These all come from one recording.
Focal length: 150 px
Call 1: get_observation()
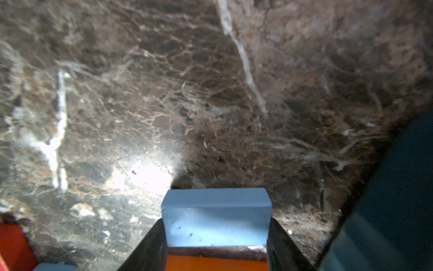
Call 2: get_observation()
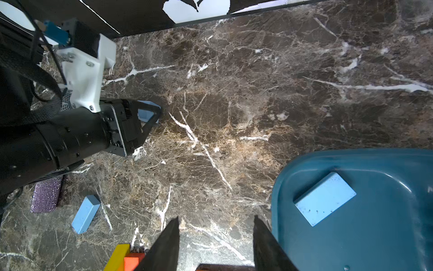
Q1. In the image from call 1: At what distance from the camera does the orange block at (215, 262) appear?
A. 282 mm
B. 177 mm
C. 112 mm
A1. C. 112 mm

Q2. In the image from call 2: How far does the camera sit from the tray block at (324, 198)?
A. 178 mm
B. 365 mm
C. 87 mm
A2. A. 178 mm

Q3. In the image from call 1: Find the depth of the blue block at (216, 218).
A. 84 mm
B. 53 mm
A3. A. 84 mm

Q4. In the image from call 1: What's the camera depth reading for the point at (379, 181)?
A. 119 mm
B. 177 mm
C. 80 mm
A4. C. 80 mm

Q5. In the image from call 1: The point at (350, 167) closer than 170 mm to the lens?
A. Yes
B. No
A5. A. Yes

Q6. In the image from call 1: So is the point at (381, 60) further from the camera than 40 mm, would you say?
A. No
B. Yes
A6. B. Yes

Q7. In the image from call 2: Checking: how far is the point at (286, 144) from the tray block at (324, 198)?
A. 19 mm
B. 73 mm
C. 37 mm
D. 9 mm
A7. B. 73 mm

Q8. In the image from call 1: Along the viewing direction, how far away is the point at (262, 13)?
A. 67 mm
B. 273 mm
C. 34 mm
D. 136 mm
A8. A. 67 mm

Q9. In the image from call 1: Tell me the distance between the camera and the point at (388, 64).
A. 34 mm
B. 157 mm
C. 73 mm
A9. C. 73 mm

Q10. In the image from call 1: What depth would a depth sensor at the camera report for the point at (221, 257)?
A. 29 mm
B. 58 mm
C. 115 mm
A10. C. 115 mm

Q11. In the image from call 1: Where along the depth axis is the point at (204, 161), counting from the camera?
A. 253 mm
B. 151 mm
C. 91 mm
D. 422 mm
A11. C. 91 mm

